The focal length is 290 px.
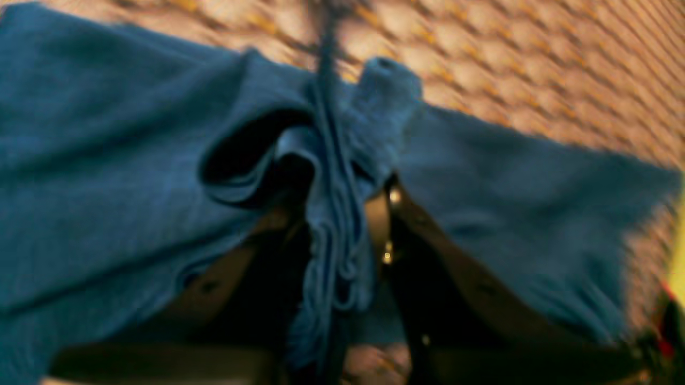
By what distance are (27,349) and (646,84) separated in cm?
44.4

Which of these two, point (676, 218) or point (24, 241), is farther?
point (676, 218)

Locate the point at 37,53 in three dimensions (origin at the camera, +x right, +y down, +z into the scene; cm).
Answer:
(-11.2, -5.1, 10.2)

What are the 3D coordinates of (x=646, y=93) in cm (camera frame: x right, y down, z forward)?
(27.0, -9.1, 25.7)

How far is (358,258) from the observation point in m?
0.095

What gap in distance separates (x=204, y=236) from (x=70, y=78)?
74 mm

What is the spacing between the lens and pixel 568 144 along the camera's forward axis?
8.87 inches

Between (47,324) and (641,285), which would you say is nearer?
(47,324)

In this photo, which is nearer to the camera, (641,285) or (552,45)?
(552,45)

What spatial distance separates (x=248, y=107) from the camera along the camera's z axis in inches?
4.86

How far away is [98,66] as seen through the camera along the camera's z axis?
0.349ft

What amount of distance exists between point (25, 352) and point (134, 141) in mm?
87

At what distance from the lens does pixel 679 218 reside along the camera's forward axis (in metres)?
0.301

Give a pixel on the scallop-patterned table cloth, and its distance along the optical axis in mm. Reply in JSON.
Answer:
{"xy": [535, 69], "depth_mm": 208}

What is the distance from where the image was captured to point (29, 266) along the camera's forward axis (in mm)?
101

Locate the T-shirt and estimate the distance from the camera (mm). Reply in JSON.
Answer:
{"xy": [108, 160], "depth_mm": 111}

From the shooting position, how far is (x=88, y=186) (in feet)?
0.358

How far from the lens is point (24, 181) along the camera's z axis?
0.101 metres
